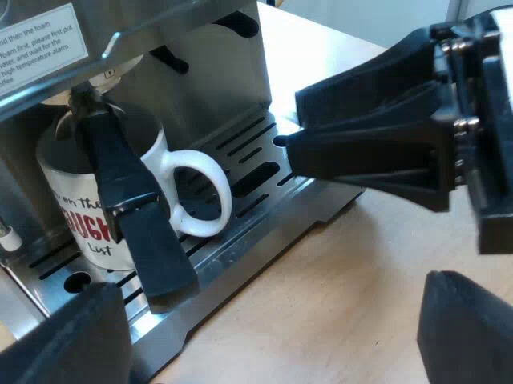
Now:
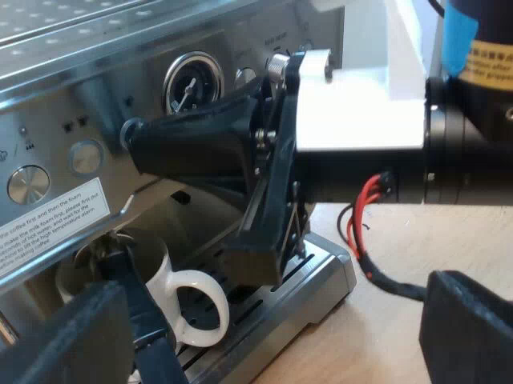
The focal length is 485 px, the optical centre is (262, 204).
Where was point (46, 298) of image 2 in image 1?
[29, 176]
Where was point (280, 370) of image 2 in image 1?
[284, 268]
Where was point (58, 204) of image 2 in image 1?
[22, 32]
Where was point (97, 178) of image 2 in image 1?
[70, 5]
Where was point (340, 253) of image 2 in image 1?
hidden
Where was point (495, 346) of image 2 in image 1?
on the gripper
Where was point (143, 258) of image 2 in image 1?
[136, 135]
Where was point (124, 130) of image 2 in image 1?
out of view
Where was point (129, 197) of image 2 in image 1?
[112, 37]
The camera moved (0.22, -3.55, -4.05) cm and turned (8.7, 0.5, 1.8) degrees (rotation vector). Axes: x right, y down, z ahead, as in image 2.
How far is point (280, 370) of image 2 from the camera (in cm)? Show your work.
Same point in image 1: (284, 268)
Lens distortion: small
With the camera's turn undone = (284, 268) rotated by (-8.7, -0.5, -1.8) degrees = (284, 344)
Parallax in y = 344 - 370 = -26 px
Pixels from centre = 344 - 204 = 140 px
Depth = (focal length · move down - pixels from centre · move ahead) / parallax = (485 · (-3.55) - 140 · (-4.05)) / (-26) = (-1721.75 - (-567)) / (-26) = -1154.75 / (-26) = 44.4 cm
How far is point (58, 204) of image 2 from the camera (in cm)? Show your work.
Same point in image 1: (22, 32)
Lens distortion: small
With the camera's turn undone = (22, 32) rotated by (-8.7, -0.5, -1.8) degrees = (22, 118)
Parallax in y = 118 - 204 = -86 px
Pixels from centre = 118 - 204 = -86 px
Depth = (focal length · move down - pixels from centre · move ahead) / parallax = (485 · (-3.55) - (-86) · (-4.05)) / (-86) = (-1721.75 - 348.3) / (-86) = -2070.05 / (-86) = 24.1 cm
